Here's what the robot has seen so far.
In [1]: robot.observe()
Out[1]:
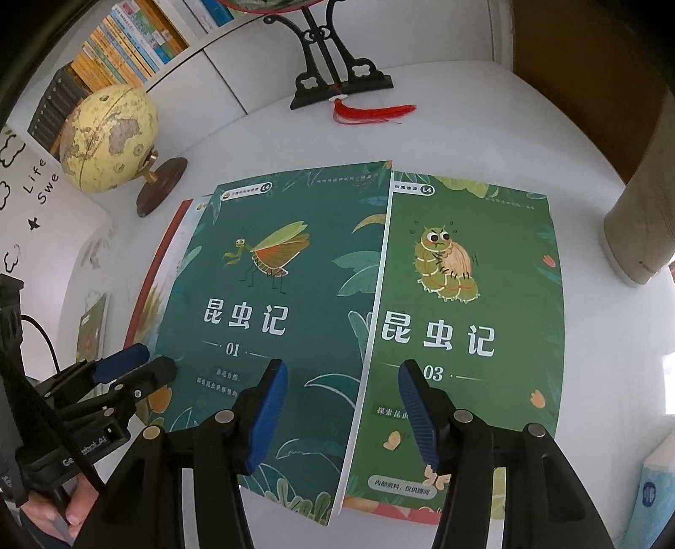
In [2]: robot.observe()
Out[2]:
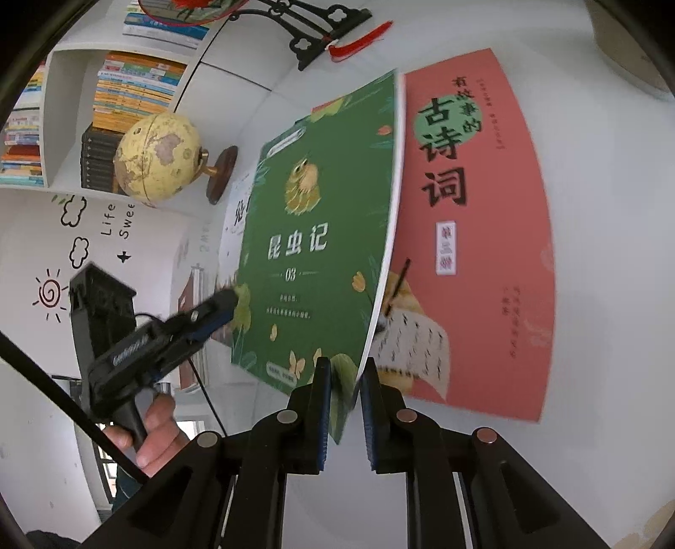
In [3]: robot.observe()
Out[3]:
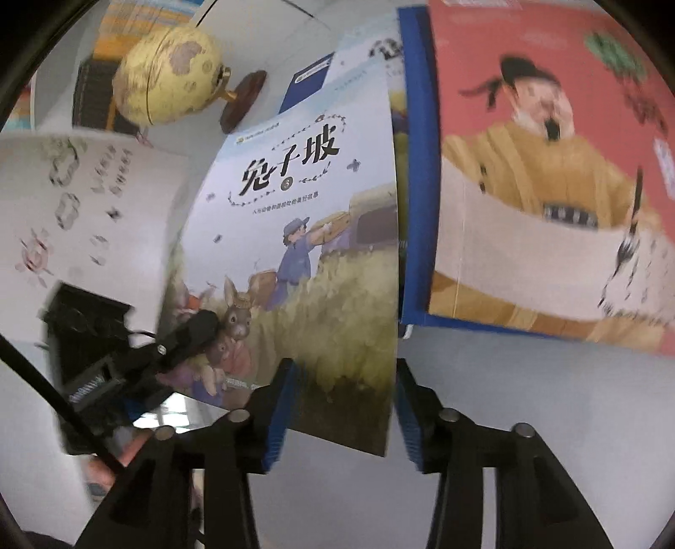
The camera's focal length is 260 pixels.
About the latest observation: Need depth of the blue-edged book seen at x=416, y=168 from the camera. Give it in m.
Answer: roughly 0.095 m
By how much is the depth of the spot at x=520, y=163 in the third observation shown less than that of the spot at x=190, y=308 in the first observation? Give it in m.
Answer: 0.100 m
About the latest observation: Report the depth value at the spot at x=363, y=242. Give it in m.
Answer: roughly 0.111 m
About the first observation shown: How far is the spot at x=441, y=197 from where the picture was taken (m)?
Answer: roughly 0.166 m
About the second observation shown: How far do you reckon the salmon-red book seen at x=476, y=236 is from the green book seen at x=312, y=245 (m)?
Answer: roughly 0.093 m
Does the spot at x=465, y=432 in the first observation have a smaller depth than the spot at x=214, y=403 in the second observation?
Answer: yes
